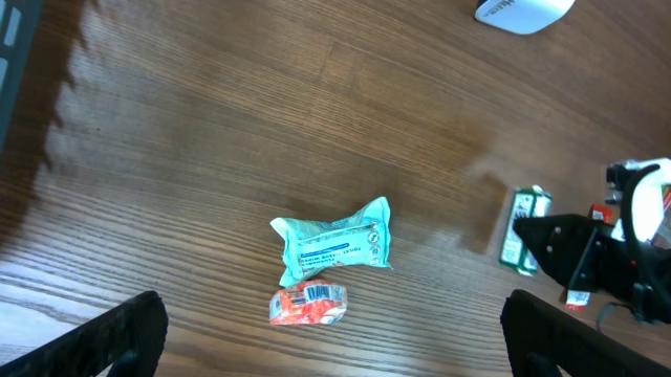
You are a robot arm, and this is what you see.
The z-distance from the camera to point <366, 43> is 36.4 cm.
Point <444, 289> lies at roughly 42.6 cm from the camera.
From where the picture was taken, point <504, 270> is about 45.0 cm away.
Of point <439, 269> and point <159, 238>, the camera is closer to point <159, 238>.
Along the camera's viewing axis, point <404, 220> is 40.0 cm out.
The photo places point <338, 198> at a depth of 37.4 cm.
